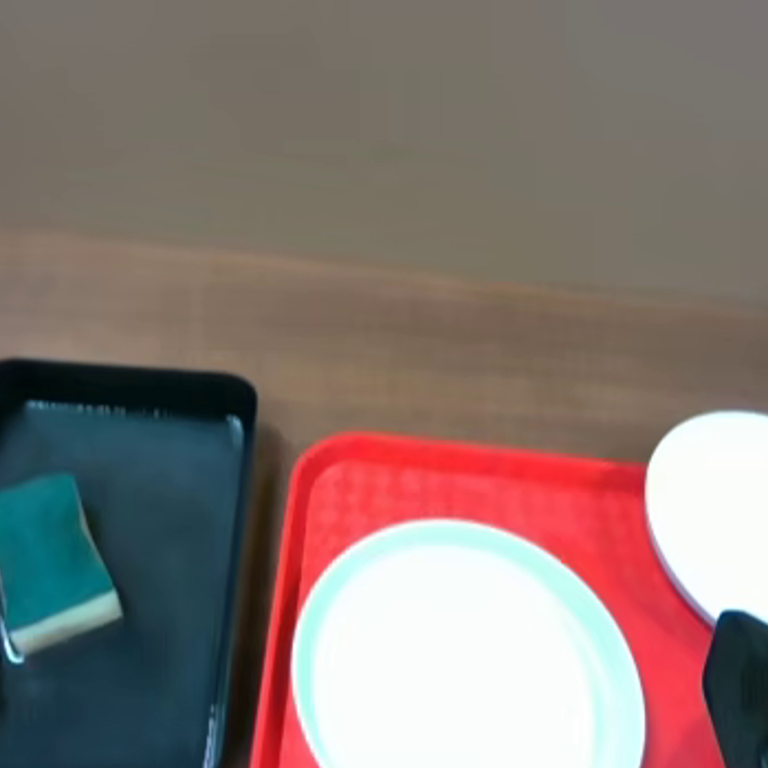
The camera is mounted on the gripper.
After a left-right mirror of this image, would the sponge sit in the left or right half?
right

If this photo were placed immediately to the right of another photo, would the sponge be closer to the join than to this photo's outer edge?
yes

